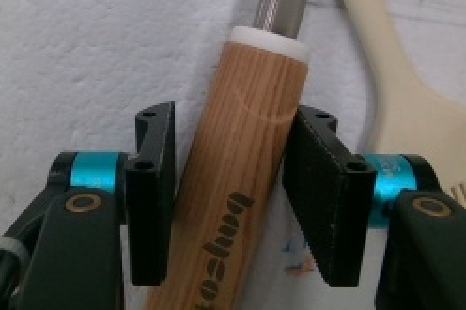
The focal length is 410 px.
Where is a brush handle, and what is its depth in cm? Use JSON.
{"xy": [260, 77], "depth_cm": 8.3}
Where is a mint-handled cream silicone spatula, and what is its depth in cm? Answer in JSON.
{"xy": [425, 126], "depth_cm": 10.9}
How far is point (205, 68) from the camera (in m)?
0.111
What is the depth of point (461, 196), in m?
0.110
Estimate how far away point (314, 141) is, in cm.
7.8
